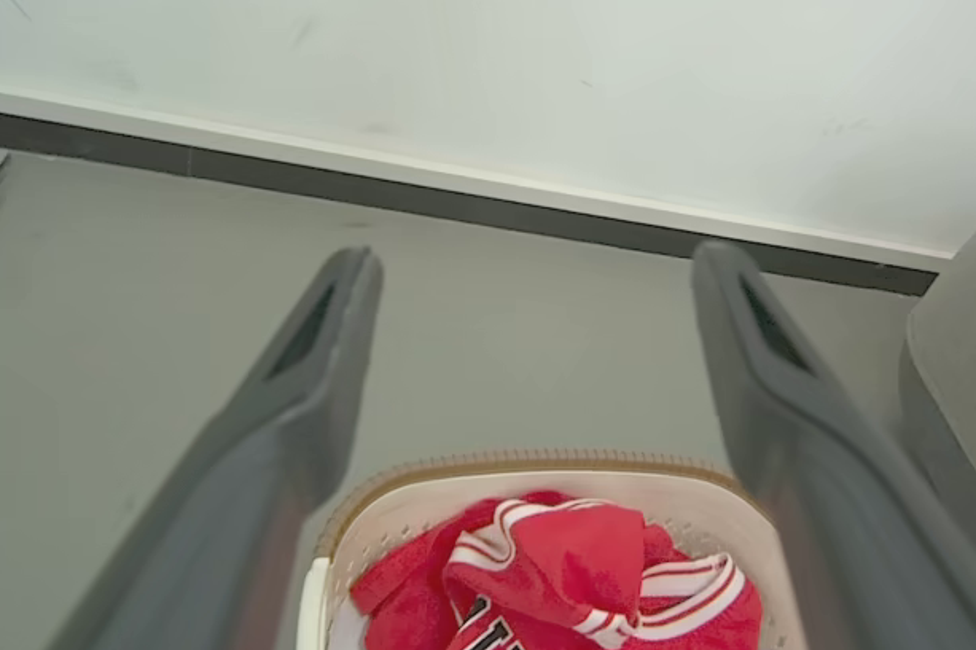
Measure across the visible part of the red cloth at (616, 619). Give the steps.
Physical size ≈ 23.3 cm
Opposite edges: (370, 619), (760, 619)
Apparent size = 760 - 370 = 390 px
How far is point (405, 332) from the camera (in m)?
0.726
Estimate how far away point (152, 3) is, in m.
0.712
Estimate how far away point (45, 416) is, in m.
0.573
